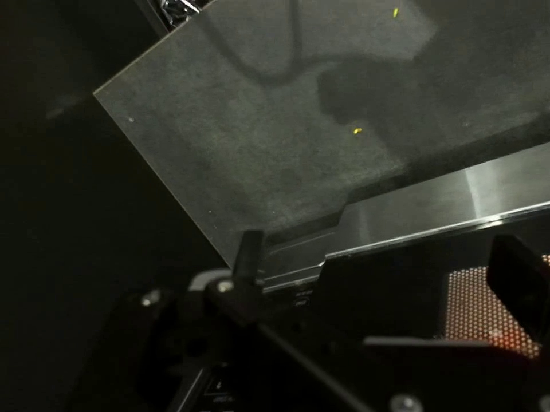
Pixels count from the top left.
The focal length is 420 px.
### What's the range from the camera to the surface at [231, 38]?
around 31 centimetres

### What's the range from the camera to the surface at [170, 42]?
around 33 centimetres

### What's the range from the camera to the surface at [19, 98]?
around 34 centimetres

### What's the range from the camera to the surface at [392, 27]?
around 26 centimetres

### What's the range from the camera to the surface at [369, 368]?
around 8 centimetres

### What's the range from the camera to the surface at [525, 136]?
around 27 centimetres

